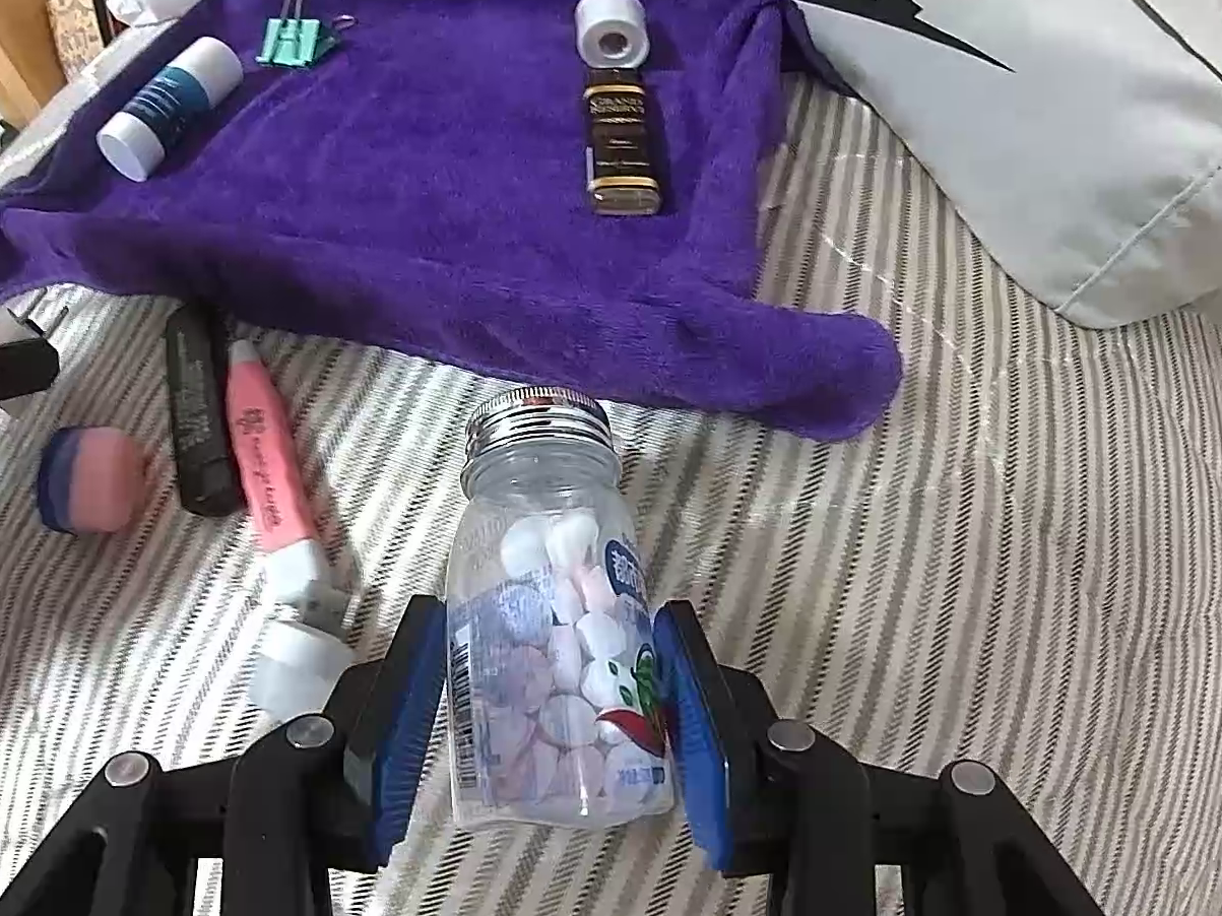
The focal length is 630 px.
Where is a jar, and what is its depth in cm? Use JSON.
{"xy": [558, 734], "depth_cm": 9.2}
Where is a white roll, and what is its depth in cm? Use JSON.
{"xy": [608, 15], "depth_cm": 20.5}
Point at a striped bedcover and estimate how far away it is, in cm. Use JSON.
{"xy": [1059, 574], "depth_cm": 13.8}
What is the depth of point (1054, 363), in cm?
16.5
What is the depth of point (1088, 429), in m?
0.155
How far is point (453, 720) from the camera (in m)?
0.103
